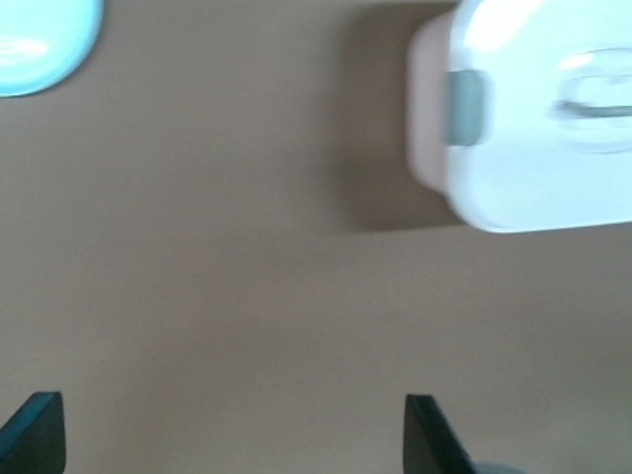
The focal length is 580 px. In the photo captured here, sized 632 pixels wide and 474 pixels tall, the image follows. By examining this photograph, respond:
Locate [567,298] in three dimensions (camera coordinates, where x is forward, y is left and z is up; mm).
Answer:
(794, -330, -81)

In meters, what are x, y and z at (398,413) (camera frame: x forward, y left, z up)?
(0.755, -0.103, -0.224)

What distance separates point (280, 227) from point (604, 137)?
337mm

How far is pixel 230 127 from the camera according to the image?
609mm

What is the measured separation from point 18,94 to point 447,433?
53.1 cm

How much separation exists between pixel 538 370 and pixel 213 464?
44.4cm

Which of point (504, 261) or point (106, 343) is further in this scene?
point (504, 261)

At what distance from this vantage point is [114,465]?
656mm

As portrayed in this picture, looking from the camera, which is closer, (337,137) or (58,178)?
(58,178)

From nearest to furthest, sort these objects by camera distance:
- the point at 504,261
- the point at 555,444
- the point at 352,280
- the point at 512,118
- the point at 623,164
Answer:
the point at 512,118
the point at 623,164
the point at 352,280
the point at 504,261
the point at 555,444

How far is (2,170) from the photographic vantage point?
549mm

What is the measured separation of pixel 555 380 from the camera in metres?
0.819

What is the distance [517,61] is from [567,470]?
0.619m

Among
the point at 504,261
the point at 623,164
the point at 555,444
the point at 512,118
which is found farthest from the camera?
the point at 555,444

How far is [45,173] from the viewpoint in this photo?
563 millimetres

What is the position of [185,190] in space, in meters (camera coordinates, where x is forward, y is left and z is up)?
(0.609, 0.140, 0.050)

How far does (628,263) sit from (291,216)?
1.569 feet

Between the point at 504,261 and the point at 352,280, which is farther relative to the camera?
the point at 504,261

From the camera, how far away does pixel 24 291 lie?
22.91 inches

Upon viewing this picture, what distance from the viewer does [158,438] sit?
66.4 centimetres

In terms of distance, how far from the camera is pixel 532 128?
543 millimetres

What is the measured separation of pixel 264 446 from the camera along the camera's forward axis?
27.86 inches

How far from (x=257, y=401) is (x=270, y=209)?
232 mm
